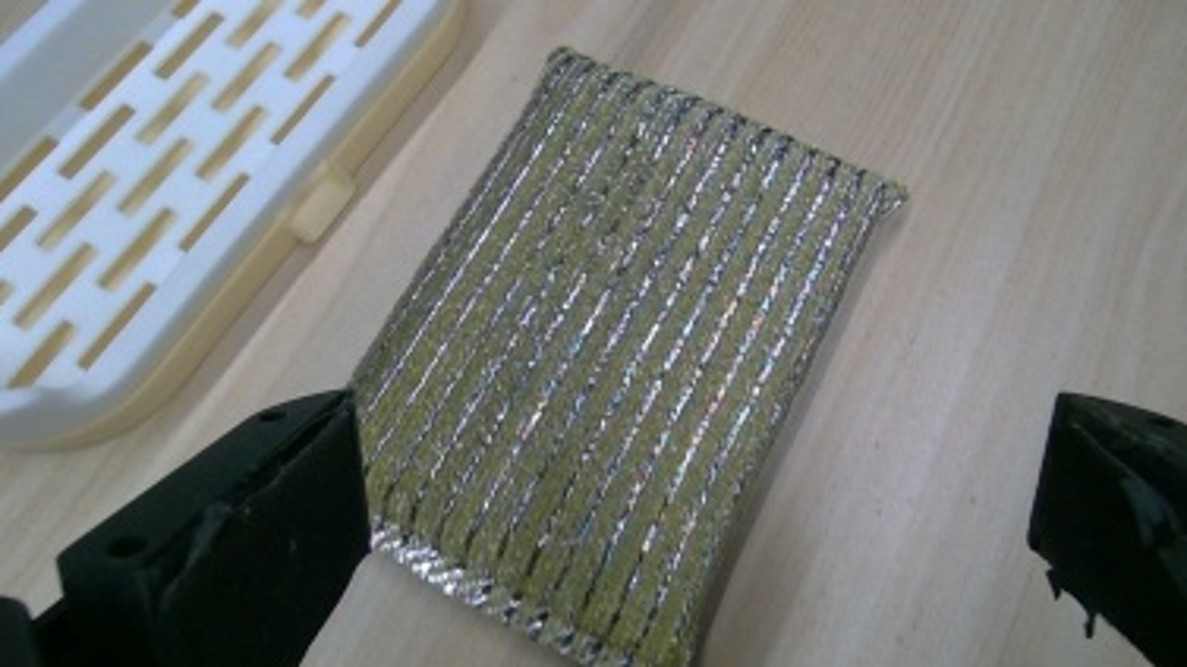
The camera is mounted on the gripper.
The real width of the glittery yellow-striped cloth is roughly eighty-nine millimetres.
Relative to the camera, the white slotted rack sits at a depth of one hundred sixty-two millimetres.
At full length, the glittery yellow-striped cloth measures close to one hundred thirty-three millimetres.
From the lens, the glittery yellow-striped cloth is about one hundred fifty-seven millimetres away.
